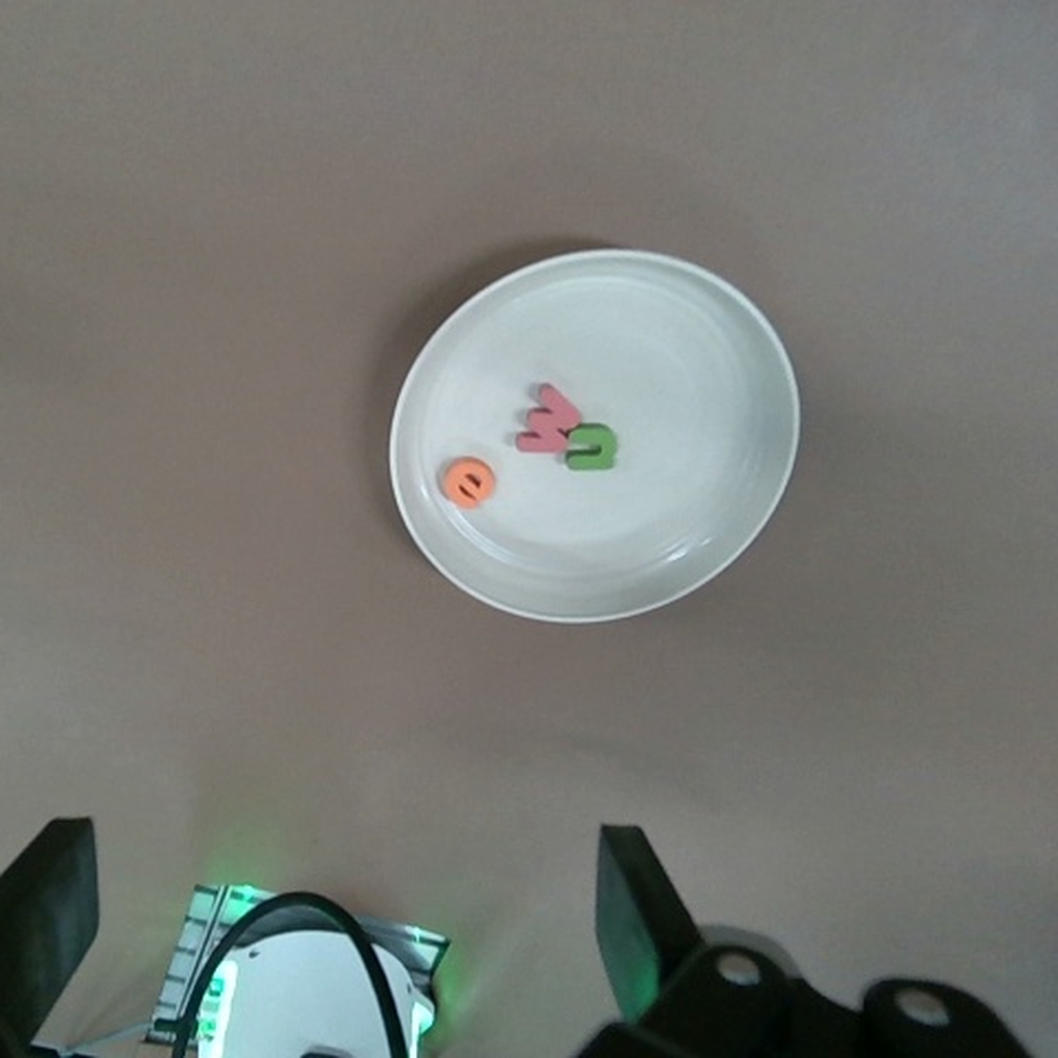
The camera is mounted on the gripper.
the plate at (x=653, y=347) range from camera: 0.41m
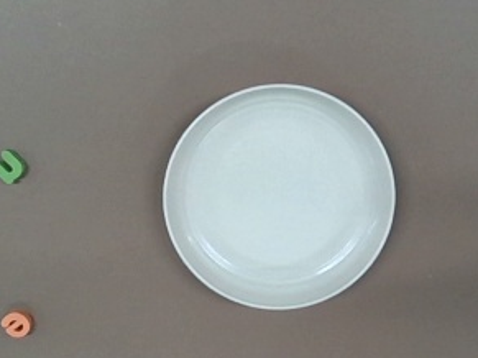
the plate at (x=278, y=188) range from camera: 0.56m
